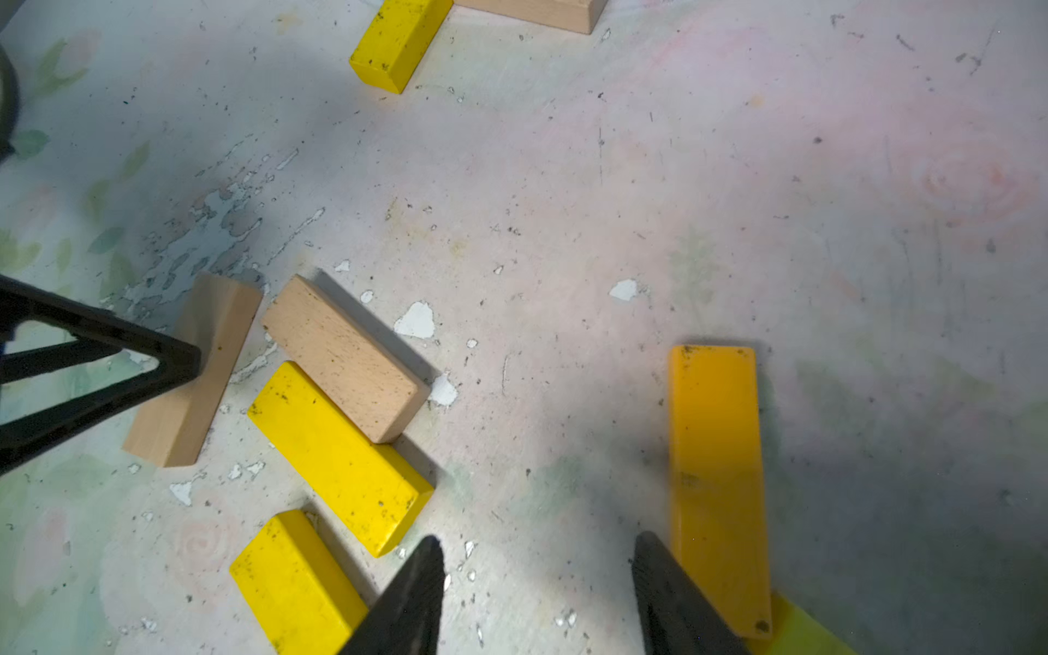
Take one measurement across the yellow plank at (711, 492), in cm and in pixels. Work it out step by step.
Real size ≈ 3.1 cm
Edges: (670, 495), (763, 489)
Size in pixels = √((763 - 670)² + (495 - 489)²) = 93 px
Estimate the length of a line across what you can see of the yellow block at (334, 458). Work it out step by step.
Real size ≈ 3.0 cm
Edges: (309, 484), (361, 432)
Size in pixels = √((361 - 309)² + (484 - 432)²) = 74 px
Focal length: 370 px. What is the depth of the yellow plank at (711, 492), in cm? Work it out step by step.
Distance from the camera = focal length × real size / size in pixels = 370 × 3.1 / 93 = 12.3 cm
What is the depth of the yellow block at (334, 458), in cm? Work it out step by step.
Distance from the camera = focal length × real size / size in pixels = 370 × 3.0 / 74 = 15.0 cm
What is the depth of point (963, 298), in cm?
14.2
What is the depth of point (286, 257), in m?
0.207
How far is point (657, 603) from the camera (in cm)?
7.6
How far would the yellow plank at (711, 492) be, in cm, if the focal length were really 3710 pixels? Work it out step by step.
Distance from the camera = focal length × real size / size in pixels = 3710 × 3.1 / 93 = 123.7 cm
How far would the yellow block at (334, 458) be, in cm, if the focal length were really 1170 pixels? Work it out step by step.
Distance from the camera = focal length × real size / size in pixels = 1170 × 3.0 / 74 = 47.4 cm
